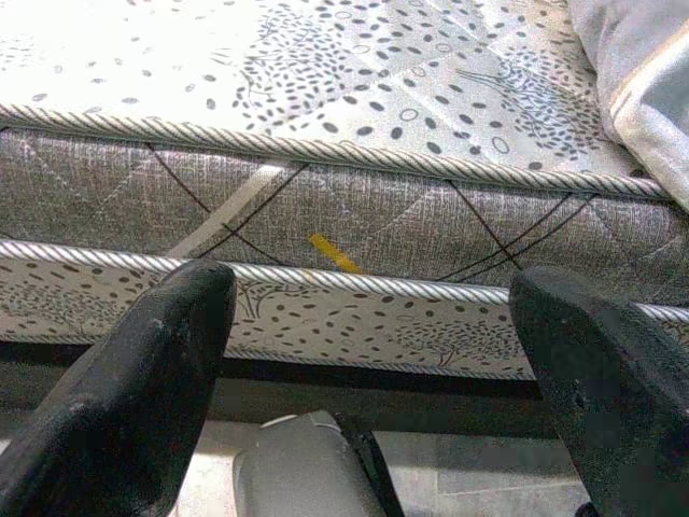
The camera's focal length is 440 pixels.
- farther from lens, pixel (390, 75) or pixel (253, 212): pixel (390, 75)
- measured distance pixel (645, 320) to pixel (218, 93): 20.3 cm
- pixel (645, 320) depth from viewpoint: 6.9 cm
- pixel (324, 190) camera distance: 19.9 cm
- estimated depth of pixel (313, 142): 19.4 cm
- pixel (218, 93) camera range: 21.4 cm
- depth of pixel (61, 39): 21.5 cm
- distance pixel (61, 39) to pixel (390, 75): 16.7 cm
